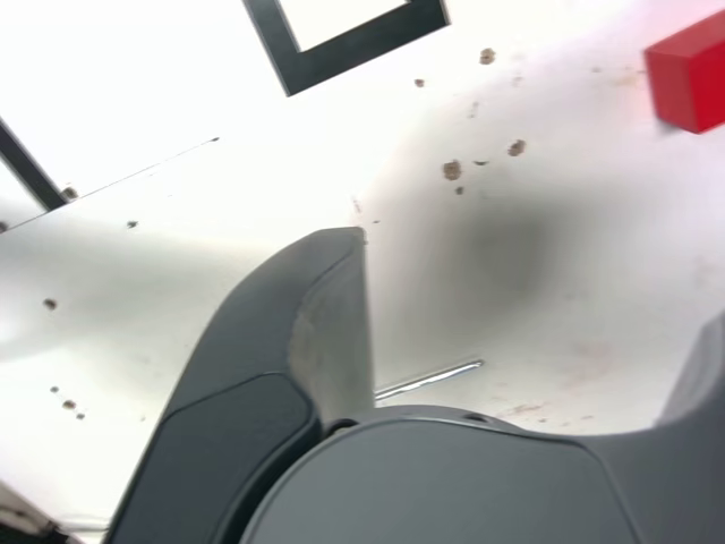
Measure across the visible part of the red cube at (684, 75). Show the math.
True span: about 5.0 cm
Edges: (684, 28), (684, 129)
Span in the image = 129 - 28 = 101 px
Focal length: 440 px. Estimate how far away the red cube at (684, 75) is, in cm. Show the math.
Depth = focal length * true span / span in the image = 440 * 5.0 / 101 = 21.8 cm
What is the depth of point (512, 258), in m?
0.30
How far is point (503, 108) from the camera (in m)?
0.25
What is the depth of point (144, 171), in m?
0.28
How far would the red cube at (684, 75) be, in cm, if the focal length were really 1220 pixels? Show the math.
Depth = focal length * true span / span in the image = 1220 * 5.0 / 101 = 60.4 cm
